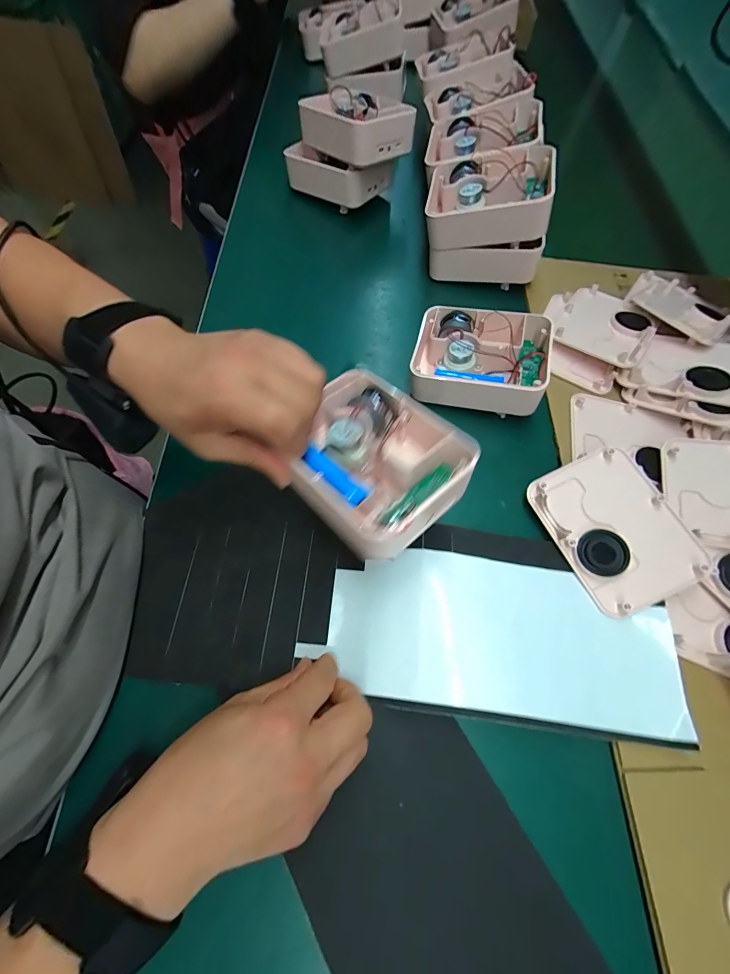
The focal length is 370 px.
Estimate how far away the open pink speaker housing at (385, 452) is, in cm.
25.9
